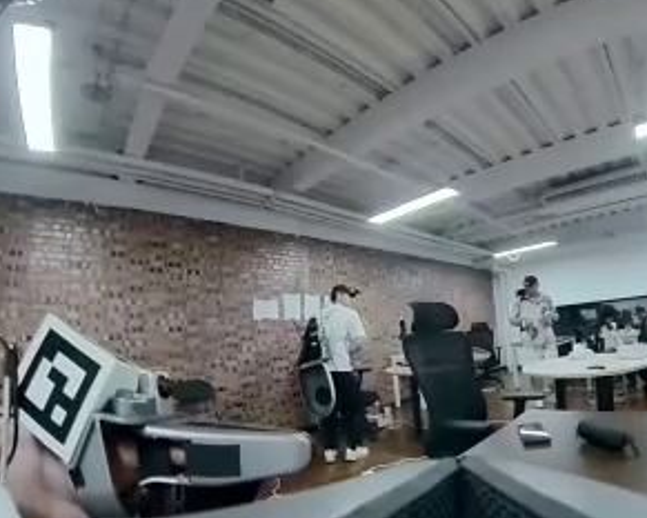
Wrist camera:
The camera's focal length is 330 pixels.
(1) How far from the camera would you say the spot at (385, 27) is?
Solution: 204 cm.
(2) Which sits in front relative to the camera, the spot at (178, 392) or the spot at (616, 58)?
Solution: The spot at (616, 58).
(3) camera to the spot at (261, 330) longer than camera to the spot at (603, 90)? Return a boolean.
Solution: True
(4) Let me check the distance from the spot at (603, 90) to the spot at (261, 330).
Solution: 420 cm.
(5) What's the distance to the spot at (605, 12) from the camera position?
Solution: 123 cm.
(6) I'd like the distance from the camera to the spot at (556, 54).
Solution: 154 cm.
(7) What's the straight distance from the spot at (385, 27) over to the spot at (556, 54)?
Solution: 112 cm.
